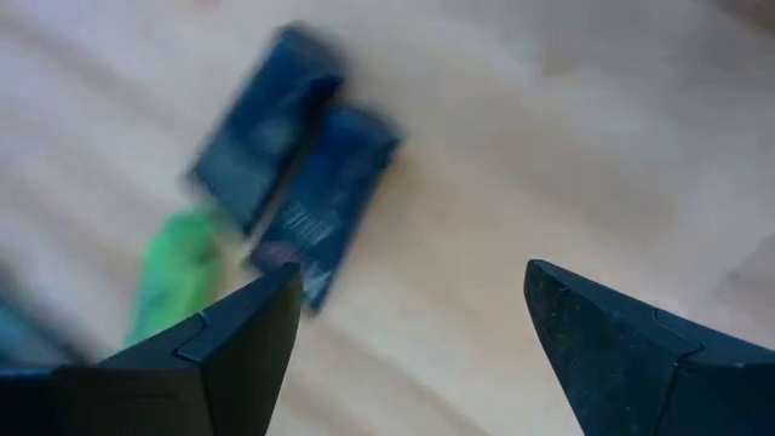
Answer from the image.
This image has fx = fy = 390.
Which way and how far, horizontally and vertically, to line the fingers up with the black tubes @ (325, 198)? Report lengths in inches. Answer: 1.4 to the left; 0.4 up
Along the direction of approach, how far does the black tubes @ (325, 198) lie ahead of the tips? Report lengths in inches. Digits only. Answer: 1.8
